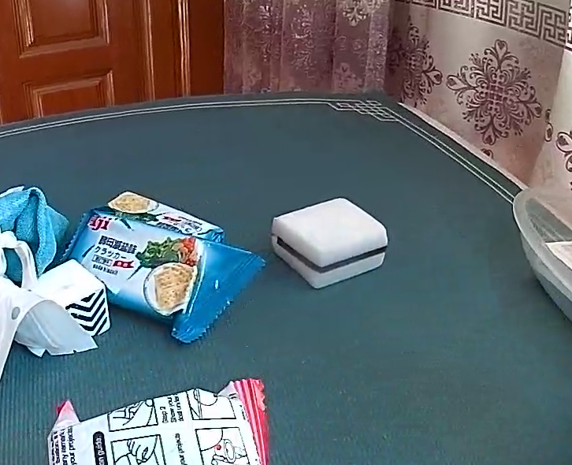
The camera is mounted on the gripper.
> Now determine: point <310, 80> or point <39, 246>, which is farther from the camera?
point <310, 80>
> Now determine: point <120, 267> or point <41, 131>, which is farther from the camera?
point <41, 131>
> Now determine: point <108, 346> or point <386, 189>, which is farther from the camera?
point <386, 189>
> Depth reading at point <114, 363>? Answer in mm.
216
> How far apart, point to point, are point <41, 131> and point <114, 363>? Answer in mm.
350
